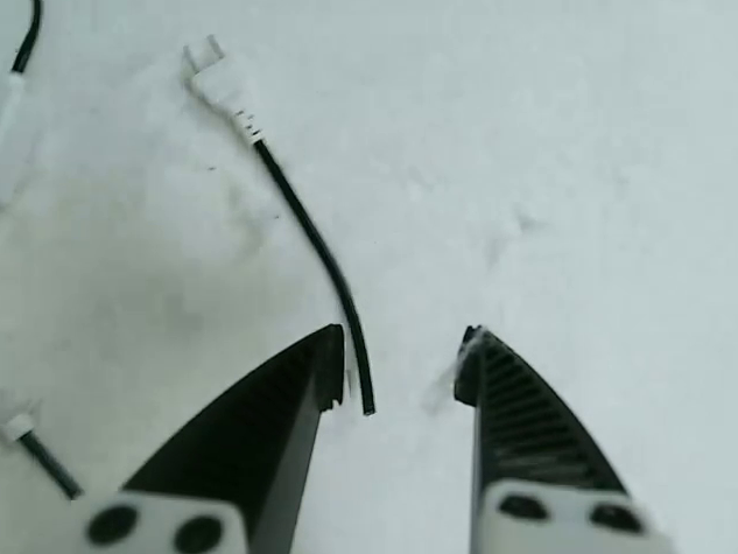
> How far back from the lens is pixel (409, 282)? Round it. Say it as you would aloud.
twenty-three centimetres
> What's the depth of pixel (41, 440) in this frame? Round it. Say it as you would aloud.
twenty-two centimetres
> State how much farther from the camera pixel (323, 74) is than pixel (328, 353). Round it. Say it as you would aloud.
twelve centimetres
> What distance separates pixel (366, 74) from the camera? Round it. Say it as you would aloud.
twenty-four centimetres
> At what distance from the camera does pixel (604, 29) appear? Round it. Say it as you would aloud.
twenty-five centimetres
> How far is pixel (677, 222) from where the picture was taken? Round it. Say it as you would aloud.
twenty-three centimetres
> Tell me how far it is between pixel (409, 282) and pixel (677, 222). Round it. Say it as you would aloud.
twelve centimetres
